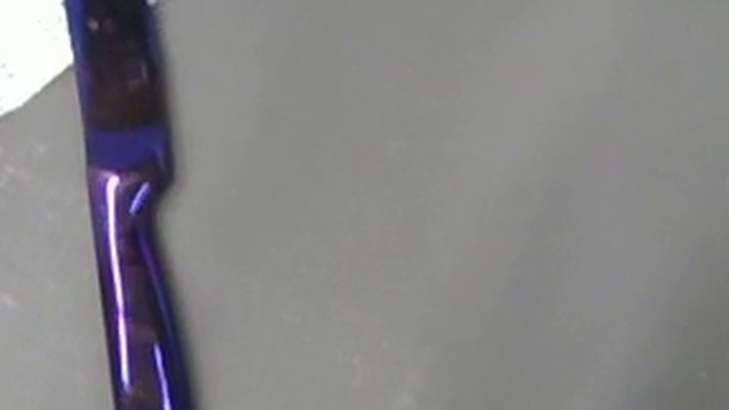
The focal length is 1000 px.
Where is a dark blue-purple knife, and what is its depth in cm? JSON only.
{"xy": [107, 6], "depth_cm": 23.0}
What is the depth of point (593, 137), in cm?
23.2
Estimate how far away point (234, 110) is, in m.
0.232
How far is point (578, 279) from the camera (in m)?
0.233
